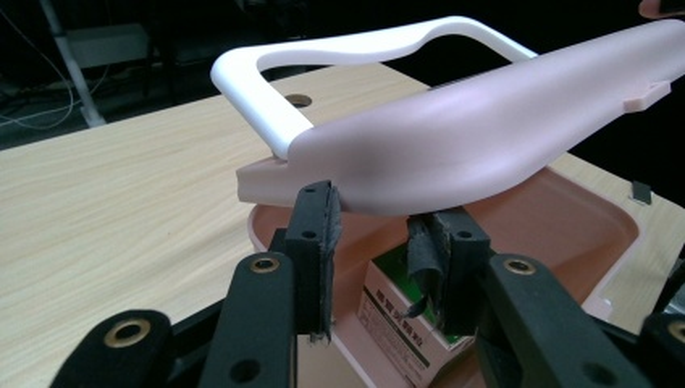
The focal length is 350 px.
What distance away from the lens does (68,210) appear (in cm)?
35.7

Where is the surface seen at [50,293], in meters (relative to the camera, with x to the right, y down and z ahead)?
(-0.241, 0.082, 0.288)

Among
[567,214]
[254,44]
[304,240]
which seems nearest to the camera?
[304,240]

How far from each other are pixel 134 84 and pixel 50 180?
69.71 inches

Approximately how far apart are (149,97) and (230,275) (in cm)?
180.1

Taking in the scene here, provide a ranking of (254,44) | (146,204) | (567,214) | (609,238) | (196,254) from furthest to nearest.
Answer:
(254,44), (146,204), (196,254), (567,214), (609,238)

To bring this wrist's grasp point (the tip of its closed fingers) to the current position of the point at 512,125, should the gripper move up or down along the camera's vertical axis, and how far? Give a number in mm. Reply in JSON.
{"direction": "up", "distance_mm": 21}

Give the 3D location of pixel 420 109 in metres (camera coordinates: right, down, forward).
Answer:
(0.020, -0.021, 0.088)

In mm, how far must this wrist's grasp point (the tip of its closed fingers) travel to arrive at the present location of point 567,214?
222

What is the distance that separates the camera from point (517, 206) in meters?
0.293

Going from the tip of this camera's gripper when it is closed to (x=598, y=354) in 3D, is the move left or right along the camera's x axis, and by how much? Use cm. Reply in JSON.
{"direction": "right", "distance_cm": 2.7}

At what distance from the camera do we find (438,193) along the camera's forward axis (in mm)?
89

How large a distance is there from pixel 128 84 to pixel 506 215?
2110mm

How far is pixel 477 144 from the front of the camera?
89 mm

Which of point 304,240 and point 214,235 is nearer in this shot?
point 304,240

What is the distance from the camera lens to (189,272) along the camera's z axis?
315 millimetres

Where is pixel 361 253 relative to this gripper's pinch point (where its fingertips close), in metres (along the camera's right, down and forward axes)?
(0.007, 0.051, 0.204)

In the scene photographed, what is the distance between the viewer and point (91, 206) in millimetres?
365

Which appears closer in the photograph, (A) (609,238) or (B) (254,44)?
(A) (609,238)

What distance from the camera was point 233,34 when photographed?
1.369 m

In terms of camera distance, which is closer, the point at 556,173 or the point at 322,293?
the point at 322,293

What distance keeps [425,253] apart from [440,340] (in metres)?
0.145

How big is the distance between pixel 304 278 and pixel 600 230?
0.259 m

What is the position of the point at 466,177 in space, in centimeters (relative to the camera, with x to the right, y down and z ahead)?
(3.1, -0.4, 8.9)

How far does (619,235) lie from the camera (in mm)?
237

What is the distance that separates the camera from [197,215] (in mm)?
368

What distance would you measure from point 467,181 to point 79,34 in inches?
70.99
